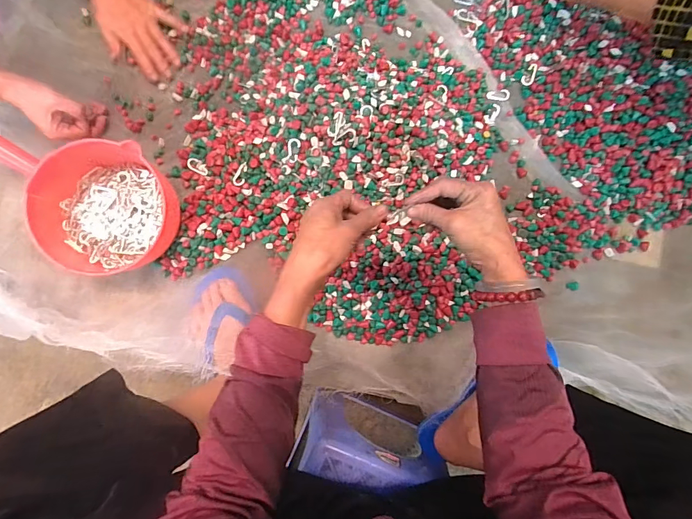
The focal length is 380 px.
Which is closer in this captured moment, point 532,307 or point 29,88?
point 532,307

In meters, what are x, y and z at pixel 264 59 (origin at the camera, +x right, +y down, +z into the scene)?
(-0.136, -0.334, 0.638)

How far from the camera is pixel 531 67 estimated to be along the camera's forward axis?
63.5cm

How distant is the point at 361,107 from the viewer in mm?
566

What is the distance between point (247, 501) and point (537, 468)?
24.2 centimetres

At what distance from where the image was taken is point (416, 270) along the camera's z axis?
0.602 metres

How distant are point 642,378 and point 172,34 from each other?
0.904m

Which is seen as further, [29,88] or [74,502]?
[29,88]

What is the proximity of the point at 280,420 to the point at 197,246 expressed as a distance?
36.4cm

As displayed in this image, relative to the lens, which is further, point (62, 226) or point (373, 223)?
point (62, 226)

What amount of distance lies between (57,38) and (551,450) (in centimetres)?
88.7

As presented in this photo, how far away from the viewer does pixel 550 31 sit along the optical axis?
0.636 meters

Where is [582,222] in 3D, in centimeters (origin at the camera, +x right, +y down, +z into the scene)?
(38.6, -6.1, 62.4)

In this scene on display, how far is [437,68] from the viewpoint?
0.637 m

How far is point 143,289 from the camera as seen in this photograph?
0.612 m

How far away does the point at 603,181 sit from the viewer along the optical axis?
63.3 centimetres

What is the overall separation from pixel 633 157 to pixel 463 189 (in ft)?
1.450

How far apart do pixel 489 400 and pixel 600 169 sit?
48.3 cm

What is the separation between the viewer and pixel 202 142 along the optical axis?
62.6 cm

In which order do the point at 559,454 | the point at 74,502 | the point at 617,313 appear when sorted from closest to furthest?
the point at 74,502
the point at 559,454
the point at 617,313

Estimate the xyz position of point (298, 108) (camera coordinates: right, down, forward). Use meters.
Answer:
(-0.073, -0.229, 0.580)

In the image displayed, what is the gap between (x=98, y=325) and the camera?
56.2cm

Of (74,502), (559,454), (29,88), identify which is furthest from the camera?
(29,88)
